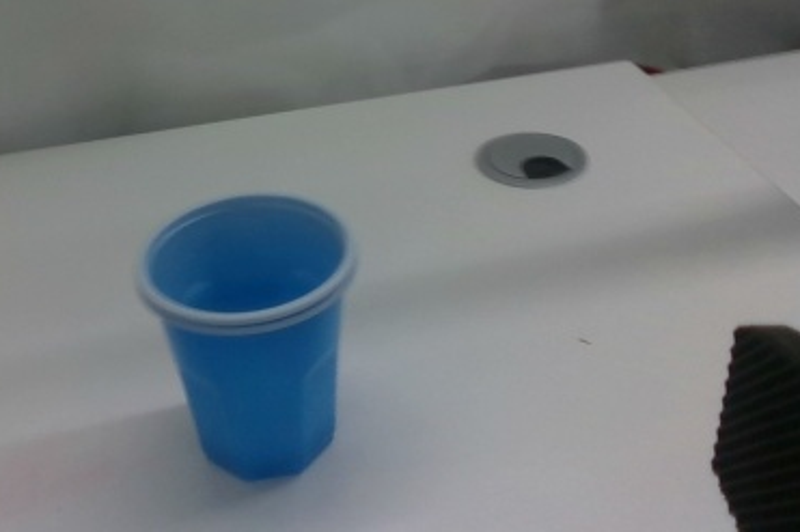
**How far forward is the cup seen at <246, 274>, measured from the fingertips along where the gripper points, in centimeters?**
For the fingertips to be even with the cup seen at <246, 274>, the arm must advance 22.3 cm.

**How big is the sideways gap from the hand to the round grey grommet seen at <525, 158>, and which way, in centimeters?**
The lateral shift required before the jaws line up with the round grey grommet seen at <525, 158> is 12.1 cm to the right.

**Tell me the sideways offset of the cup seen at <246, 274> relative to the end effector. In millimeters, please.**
Lining my fingers up with the cup seen at <246, 274> takes a sideways move of 21 mm to the left.

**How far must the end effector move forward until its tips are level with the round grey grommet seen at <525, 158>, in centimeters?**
The remaining forward travel before the fingers are even with the round grey grommet seen at <525, 158> is 38.8 cm.

